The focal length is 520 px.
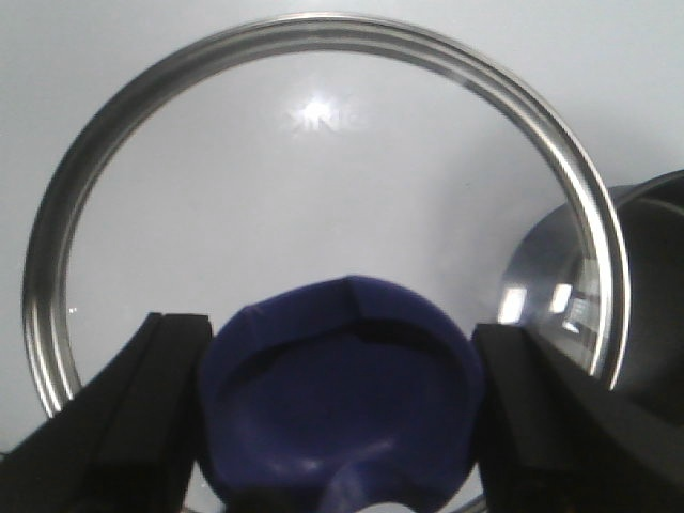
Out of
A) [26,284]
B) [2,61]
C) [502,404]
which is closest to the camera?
[502,404]

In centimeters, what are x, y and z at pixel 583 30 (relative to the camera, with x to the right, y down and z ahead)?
(14.5, -12.2, 31.9)

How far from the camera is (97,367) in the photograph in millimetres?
323

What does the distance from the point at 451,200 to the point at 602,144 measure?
0.095m

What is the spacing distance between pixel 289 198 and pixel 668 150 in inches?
9.04

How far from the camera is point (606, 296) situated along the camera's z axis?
0.528 feet

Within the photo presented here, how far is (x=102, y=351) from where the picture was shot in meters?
0.323

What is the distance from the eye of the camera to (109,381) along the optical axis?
8.5 centimetres

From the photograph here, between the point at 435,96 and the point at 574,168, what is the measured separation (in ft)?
0.581

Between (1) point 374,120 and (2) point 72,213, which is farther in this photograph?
(1) point 374,120

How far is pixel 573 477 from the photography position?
77 millimetres

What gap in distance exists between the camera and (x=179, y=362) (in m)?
0.092

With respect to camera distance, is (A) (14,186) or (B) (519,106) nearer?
(B) (519,106)

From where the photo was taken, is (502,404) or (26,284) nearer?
(502,404)

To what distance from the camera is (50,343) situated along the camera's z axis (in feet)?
0.475

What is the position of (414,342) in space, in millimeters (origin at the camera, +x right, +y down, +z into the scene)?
(12, 19, 90)

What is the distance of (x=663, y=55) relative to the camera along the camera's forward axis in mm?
318

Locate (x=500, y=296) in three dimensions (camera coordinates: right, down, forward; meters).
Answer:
(0.097, 0.039, 0.324)

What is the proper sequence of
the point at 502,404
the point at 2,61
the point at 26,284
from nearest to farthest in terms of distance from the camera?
1. the point at 502,404
2. the point at 26,284
3. the point at 2,61

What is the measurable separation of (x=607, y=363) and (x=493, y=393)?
0.090 m

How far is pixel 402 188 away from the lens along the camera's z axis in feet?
1.059

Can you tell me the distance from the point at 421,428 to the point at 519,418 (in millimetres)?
17

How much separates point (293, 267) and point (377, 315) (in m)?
0.238
